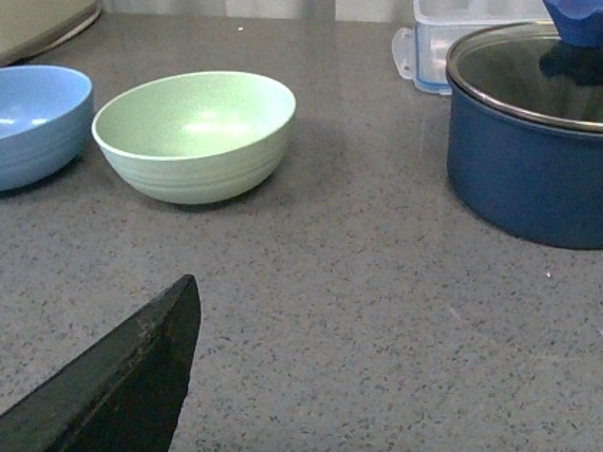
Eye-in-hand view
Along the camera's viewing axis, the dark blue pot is 29.7 centimetres out.
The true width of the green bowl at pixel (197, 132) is 12.1 centimetres.
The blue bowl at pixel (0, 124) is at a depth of 44.2 centimetres.
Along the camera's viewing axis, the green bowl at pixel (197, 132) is 43.3 centimetres out.
